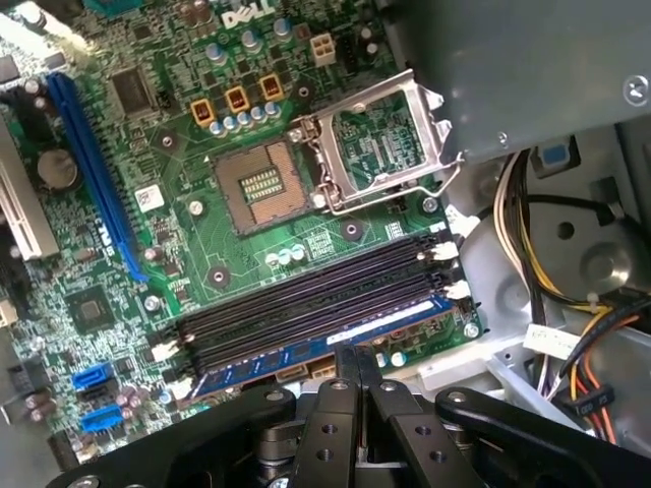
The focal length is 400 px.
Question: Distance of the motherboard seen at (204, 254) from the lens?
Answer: 21.2 centimetres.

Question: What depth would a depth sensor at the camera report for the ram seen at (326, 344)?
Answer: 19.5 centimetres.

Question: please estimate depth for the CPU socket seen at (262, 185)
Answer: 20.8 centimetres.

